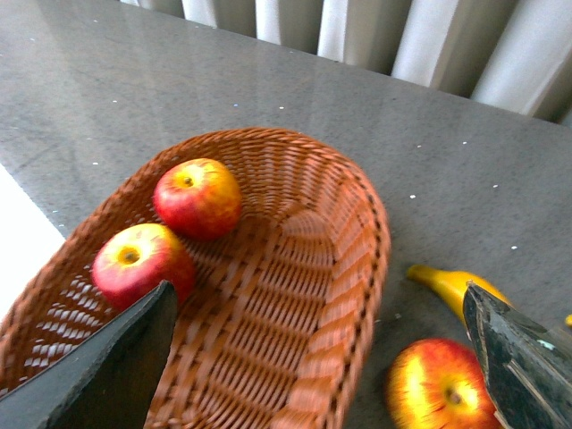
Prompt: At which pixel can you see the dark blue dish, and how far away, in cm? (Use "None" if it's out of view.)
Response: None

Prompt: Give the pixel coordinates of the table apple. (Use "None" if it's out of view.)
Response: <442, 390>

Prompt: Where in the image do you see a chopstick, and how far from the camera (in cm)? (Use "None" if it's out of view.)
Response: None

